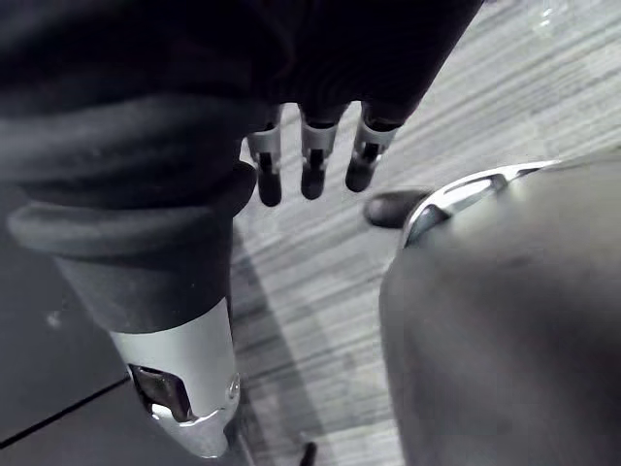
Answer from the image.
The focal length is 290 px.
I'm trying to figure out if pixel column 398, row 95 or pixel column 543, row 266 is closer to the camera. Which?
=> pixel column 398, row 95
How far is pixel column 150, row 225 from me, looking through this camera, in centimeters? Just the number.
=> 5.5
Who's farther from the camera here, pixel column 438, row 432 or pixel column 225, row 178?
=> pixel column 438, row 432
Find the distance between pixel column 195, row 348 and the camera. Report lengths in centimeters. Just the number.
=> 7.7
